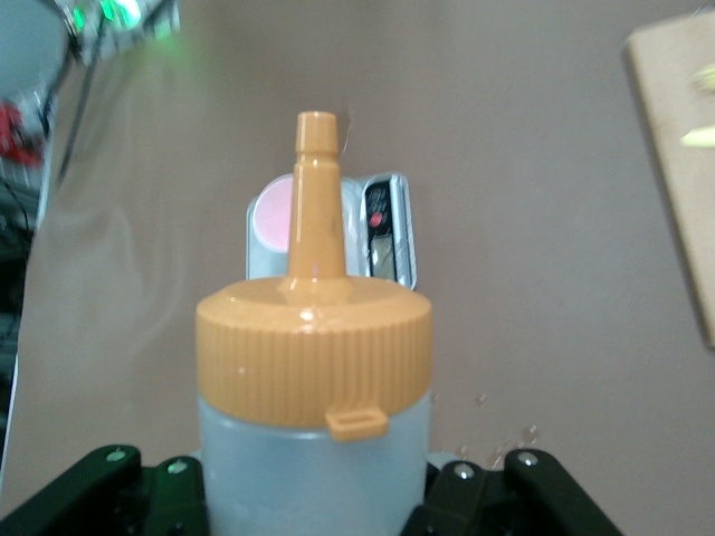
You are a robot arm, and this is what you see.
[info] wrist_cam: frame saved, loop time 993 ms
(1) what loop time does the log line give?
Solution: the loop time was 993 ms.
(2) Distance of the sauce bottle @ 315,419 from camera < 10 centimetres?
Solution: Yes.
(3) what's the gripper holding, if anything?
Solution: a squeeze bottle with an orange cap
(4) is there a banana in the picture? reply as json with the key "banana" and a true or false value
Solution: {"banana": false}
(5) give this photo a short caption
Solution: squeeze bottle up close on a table
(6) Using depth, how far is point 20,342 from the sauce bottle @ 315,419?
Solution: 77.9 centimetres.
